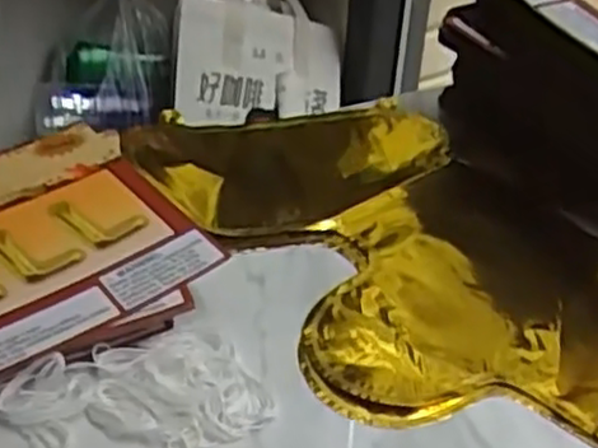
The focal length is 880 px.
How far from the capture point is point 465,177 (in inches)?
22.47

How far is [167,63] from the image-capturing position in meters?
1.09

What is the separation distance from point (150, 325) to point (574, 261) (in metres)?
0.25

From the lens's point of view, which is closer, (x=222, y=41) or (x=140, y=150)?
(x=140, y=150)

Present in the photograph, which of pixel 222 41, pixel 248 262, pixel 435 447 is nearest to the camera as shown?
pixel 435 447

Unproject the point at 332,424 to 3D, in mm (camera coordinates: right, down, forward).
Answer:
(16, 94, 405)

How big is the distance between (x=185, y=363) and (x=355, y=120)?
259 mm

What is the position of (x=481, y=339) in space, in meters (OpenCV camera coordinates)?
(0.094, 0.059, 0.447)

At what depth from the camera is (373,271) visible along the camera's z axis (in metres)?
0.49

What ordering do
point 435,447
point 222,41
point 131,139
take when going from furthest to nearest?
1. point 222,41
2. point 131,139
3. point 435,447

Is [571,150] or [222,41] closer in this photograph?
[571,150]

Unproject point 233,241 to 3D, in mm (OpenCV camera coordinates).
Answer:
(-37, 11, 510)

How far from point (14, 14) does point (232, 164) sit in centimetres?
58.9

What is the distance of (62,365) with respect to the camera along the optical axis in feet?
1.34

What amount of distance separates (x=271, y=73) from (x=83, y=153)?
0.53m

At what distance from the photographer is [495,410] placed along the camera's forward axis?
41.5cm

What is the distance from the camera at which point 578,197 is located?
53.9 cm

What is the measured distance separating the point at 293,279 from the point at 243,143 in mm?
129

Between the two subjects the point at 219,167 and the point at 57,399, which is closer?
the point at 57,399

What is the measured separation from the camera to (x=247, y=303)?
18.64 inches

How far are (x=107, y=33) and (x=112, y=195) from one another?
1.977ft

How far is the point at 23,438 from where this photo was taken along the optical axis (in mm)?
391

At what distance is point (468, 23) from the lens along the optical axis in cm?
56.7
